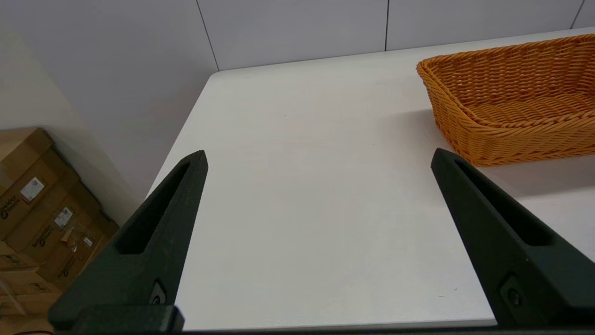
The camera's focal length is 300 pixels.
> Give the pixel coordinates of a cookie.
I can't answer that: there isn't a cookie in the photo.
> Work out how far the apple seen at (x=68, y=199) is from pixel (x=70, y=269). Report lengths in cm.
The camera can't see the apple from here.
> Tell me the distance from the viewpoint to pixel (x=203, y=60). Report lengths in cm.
65.7 cm
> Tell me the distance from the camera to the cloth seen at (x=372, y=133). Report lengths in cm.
I can't find the cloth in this picture.
